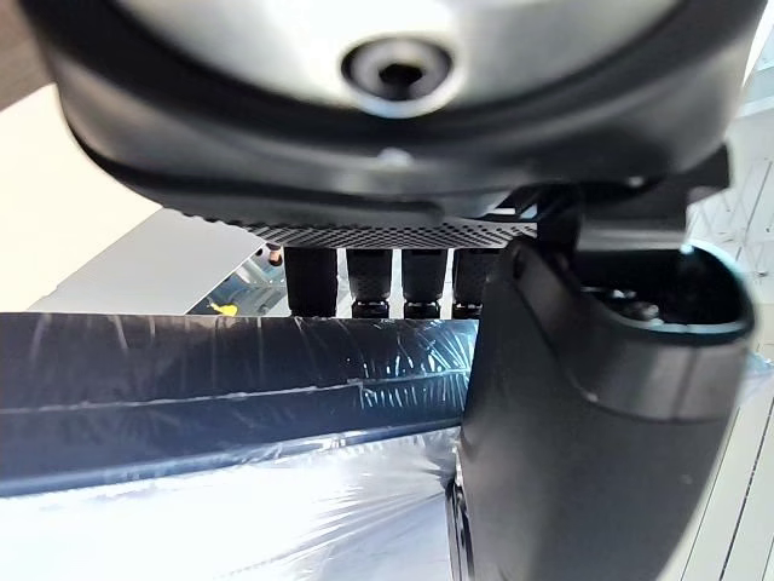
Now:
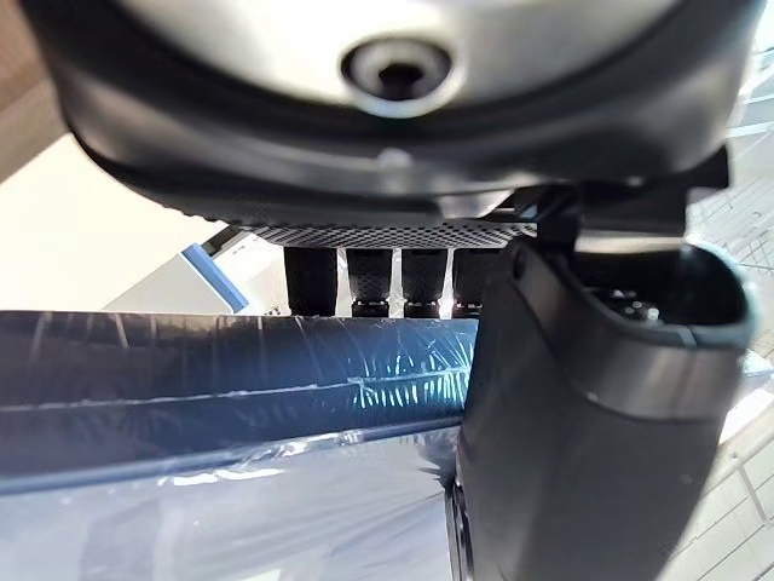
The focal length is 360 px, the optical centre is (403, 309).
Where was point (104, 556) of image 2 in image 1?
out of view
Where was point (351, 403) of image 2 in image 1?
moved
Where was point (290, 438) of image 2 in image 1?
moved
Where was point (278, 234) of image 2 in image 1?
on the gripper
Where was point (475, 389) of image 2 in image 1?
on the gripper
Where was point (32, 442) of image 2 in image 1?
moved
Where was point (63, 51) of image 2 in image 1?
on the gripper
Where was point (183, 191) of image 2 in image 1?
on the gripper
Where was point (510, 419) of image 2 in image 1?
on the gripper
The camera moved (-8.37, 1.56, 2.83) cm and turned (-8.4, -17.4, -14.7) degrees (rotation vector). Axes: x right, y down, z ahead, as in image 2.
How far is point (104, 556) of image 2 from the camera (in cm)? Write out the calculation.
In image 1: out of view, so can't triangulate
Depth ≈ 7.8 cm
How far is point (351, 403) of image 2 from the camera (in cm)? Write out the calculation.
In image 1: it moved, so can't triangulate
Depth ≈ 8.8 cm
